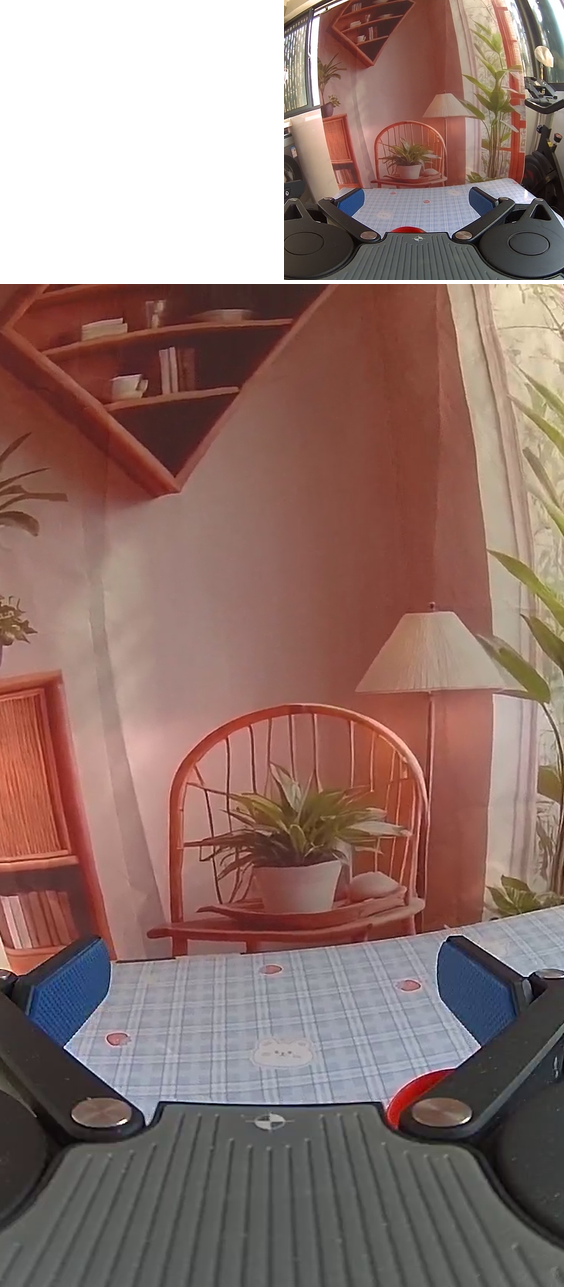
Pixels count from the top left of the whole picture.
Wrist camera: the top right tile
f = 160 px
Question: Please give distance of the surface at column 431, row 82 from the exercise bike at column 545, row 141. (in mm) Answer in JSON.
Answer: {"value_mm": 756}

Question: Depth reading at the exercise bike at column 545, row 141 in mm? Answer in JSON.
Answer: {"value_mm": 775}

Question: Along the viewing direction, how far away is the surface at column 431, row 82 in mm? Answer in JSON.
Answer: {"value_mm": 802}

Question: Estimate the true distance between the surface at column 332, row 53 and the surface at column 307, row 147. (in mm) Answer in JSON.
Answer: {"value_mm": 959}

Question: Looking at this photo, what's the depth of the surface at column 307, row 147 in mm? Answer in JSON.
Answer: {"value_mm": 1265}

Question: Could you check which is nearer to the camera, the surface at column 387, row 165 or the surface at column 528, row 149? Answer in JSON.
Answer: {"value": "surface at column 387, row 165"}

